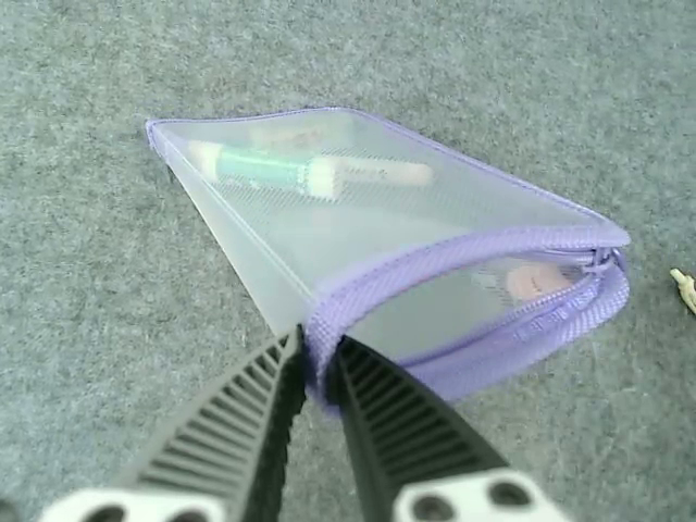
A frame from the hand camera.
What's the depth of the point at [631, 369] in this frame? No need to be exact. Answer in a sentence.
The image puts the point at [631, 369] at a depth of 0.33 meters.
What's the depth of the point at [181, 102] in this frame? No need to be exact. Answer in a sentence.
The image puts the point at [181, 102] at a depth of 0.29 meters.
From this vantage point, how far off is the point at [350, 417]? No need to be exact. Answer in a sentence.
In this image, the depth of the point at [350, 417] is roughly 0.10 meters.
